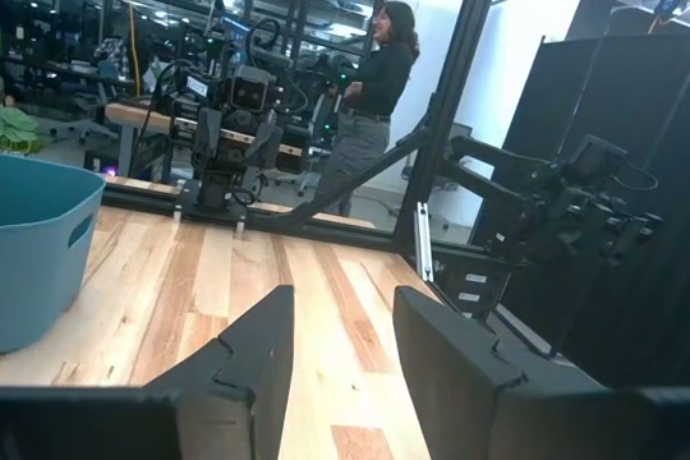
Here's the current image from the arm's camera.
Is the teal bin near (15,279) leftward or rightward of the gripper?
left

Along the approach direction, how far must the gripper still advance to reach the teal bin near (15,279)?
~17.7 cm

